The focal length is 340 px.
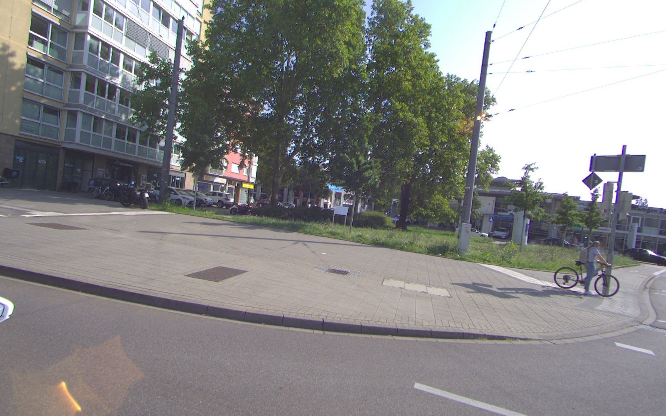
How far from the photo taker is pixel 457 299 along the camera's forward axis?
24.3 feet

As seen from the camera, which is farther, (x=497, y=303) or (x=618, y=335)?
(x=497, y=303)

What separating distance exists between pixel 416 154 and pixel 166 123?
61.2ft

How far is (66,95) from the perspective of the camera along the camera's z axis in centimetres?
2484

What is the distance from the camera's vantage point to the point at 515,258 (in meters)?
15.8

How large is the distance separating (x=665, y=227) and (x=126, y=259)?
7481 centimetres

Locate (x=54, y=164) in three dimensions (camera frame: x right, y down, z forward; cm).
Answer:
(-2025, -369, 2481)

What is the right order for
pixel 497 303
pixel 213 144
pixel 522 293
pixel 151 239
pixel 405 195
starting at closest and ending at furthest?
pixel 497 303
pixel 522 293
pixel 151 239
pixel 213 144
pixel 405 195

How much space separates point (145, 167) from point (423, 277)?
31.7 metres

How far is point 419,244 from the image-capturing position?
16.1 metres

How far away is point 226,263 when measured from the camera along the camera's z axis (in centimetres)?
781

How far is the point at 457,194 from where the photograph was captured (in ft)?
105

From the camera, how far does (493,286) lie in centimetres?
959

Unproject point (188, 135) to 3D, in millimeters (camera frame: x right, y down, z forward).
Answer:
(-8223, -4449, 19215)

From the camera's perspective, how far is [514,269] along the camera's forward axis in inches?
534

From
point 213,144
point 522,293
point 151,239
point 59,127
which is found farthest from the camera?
point 59,127

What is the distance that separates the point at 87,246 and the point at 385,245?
1051 cm

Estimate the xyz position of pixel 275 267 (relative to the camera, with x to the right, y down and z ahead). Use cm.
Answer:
(-142, 115, 822)

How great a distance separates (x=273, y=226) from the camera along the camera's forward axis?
53.4ft

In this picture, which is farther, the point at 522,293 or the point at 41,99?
the point at 41,99

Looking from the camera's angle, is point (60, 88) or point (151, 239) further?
point (60, 88)

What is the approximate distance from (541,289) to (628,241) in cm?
5449

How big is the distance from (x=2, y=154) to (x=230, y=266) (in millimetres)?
23851
